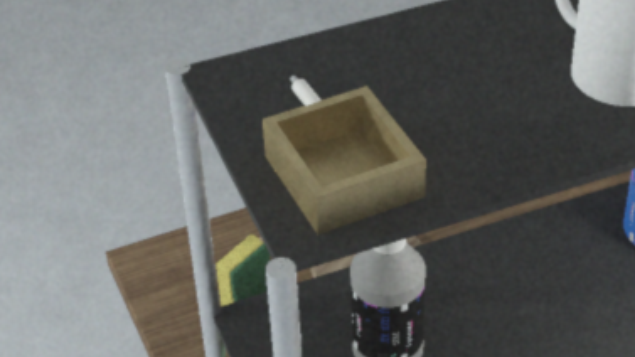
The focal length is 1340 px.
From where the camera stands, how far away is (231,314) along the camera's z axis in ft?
4.090

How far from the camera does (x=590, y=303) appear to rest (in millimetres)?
1238

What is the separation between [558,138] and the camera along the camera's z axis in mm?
982

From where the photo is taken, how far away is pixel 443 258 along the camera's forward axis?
4.230 ft

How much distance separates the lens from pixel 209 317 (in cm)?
124.5

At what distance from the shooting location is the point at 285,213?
3.064ft

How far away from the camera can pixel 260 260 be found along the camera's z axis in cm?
147.8

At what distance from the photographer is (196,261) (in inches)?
47.16

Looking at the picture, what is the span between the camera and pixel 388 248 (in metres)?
1.104
